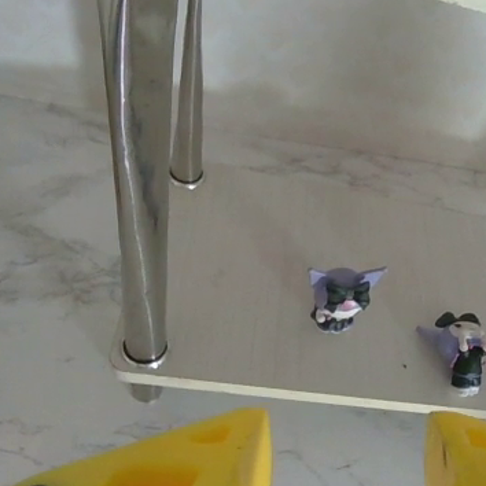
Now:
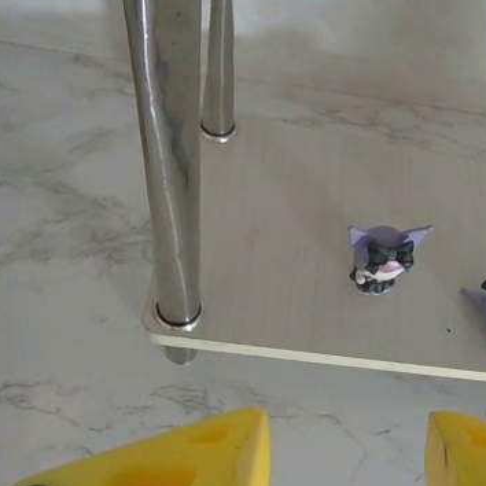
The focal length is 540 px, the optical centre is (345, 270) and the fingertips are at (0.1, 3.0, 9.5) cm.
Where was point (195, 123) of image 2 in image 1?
[165, 171]
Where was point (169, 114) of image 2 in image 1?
[141, 163]
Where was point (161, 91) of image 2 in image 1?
[134, 144]
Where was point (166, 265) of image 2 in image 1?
[134, 304]
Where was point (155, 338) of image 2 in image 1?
[122, 375]
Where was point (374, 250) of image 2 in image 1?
[332, 290]
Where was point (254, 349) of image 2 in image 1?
[218, 385]
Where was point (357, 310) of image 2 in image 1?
[318, 348]
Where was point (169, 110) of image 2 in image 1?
[141, 160]
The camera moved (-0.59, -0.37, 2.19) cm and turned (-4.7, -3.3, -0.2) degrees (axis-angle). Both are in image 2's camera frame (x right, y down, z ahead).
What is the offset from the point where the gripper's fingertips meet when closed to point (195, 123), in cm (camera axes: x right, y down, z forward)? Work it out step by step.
In image 1: (165, 171)
Lens distortion: small
Corrected for the turn = (165, 171) rotated by (4.7, 3.3, 0.2) degrees = (196, 126)
Disparity in y = 126 - 123 = 3 px, too small to triangulate
Depth ≈ 20.9 cm
Right of the camera = (x - centre x) · depth / focal length = (195 - 345) · 20.9 / 540 = -5.8 cm
Down from the camera = (y - centre y) · depth / focal length = (123 - 270) · 20.9 / 540 = -5.7 cm
Offset = (right, down, depth) - fingertips = (-5.8, -5.7, 20.9) - (0.1, 3.0, 9.5) = (-5.9, -8.7, 11.4) cm
Between the fingers? no
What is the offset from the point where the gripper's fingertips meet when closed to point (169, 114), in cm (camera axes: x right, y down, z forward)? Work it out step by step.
In image 1: (141, 163)
Lens distortion: small
Corrected for the turn = (141, 163) rotated by (4.7, 3.3, 0.2) degrees = (173, 118)
Disparity in x = 173 - 169 = 4 px, too small to triangulate
Depth ≈ 18.9 cm
Right of the camera = (x - centre x) · depth / focal length = (169 - 345) · 18.9 / 540 = -6.2 cm
Down from the camera = (y - centre y) · depth / focal length = (114 - 270) · 18.9 / 540 = -5.5 cm
Offset = (right, down, depth) - fingertips = (-6.2, -5.5, 18.9) - (0.1, 3.0, 9.5) = (-6.3, -8.5, 9.4) cm
Between the fingers? no
